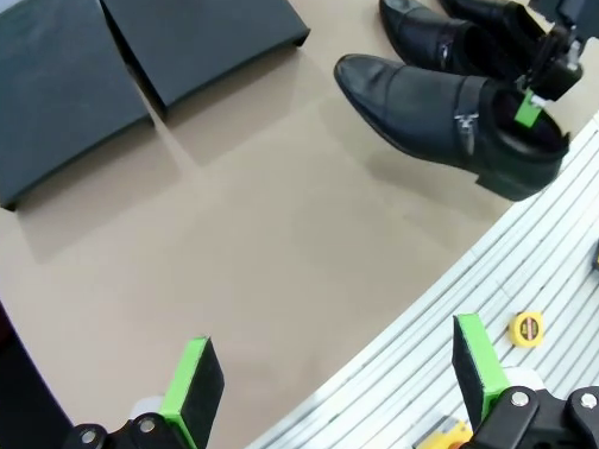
true distance the spot at <577, 305> to the spot at <268, 76> (cm): 66.4
camera range to the spot at <530, 273> (cm): 68.0
depth at the spot at <169, 21> (cm): 48.6
range offset the spot at <268, 76> behind the spot at <253, 305> (cm): 8.8
distant one of the spot at <329, 443>, the spot at <577, 305>: spot at <577, 305>
the spot at <418, 385> camera depth (cm): 61.2
